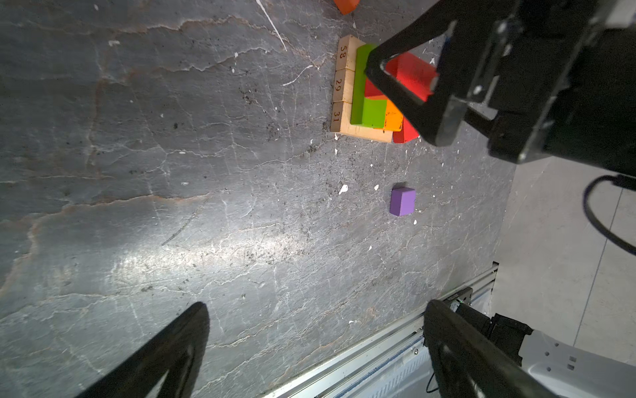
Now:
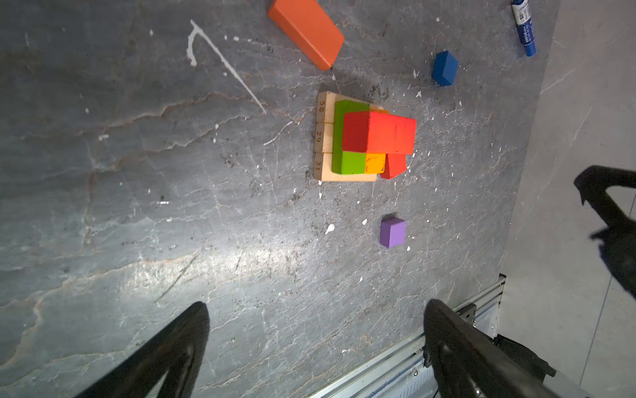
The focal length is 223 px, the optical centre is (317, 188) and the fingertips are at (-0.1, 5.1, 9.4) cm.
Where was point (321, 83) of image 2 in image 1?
[342, 29]
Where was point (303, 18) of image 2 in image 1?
out of view
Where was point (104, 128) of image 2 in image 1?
[115, 32]
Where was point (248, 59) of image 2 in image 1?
out of view
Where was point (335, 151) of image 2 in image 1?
[355, 101]
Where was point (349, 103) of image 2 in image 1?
[373, 48]
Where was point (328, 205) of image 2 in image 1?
[343, 163]
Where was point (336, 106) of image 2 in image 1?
[358, 52]
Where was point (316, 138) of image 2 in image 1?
[335, 87]
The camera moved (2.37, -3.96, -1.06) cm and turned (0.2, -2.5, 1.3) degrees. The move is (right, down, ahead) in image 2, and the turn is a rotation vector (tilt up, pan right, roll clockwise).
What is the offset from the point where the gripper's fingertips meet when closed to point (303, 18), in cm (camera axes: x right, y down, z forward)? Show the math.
Match in image 1: out of view, so can't triangulate
Estimated depth ≈ 17.1 cm
Right of the camera ≈ -1.1 cm
Down from the camera ≈ -12.1 cm
From the fingertips = (right, down, depth) − fingertips = (-1.1, -12.1, 17.1) − (-0.1, 5.1, 9.4) = (-1.0, -17.2, 7.7) cm
Between the fingers? no
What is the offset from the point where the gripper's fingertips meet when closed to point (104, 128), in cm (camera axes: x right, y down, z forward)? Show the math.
Match in image 1: (115, 32)
Lens distortion: small
With the camera's turn undone = (115, 32) rotated by (-0.2, 2.5, -1.3) degrees = (129, 43)
Shift in y = 43 − 128 = -85 px
Pixels from centre = 43 − 188 = -145 px
Depth = (focal length × move down − pixels from centre × move ahead) / shift = (223 × (-3.96) − (-145) × (-1.06)) / (-85) = (-883.08 − 153.7) / (-85) = -1036.78 / (-85) = 12.2 cm
Right of the camera ≈ -11.7 cm
Down from the camera ≈ -3.0 cm
From the fingertips = (right, down, depth) − fingertips = (-11.7, -3.0, 12.2) − (-0.1, 5.1, 9.4) = (-11.6, -8.1, 2.8) cm
Between the fingers? no
